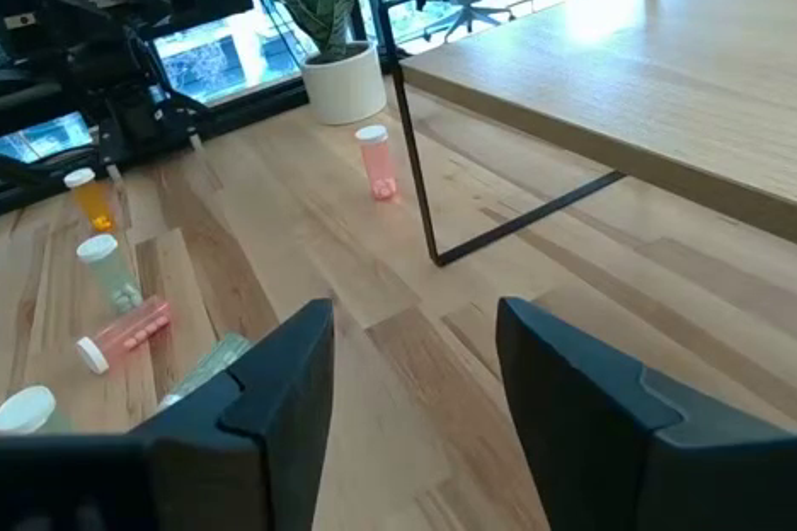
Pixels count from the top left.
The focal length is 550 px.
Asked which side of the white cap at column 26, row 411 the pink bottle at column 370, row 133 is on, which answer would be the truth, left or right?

Right.

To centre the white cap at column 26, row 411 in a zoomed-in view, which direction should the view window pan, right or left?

Left.

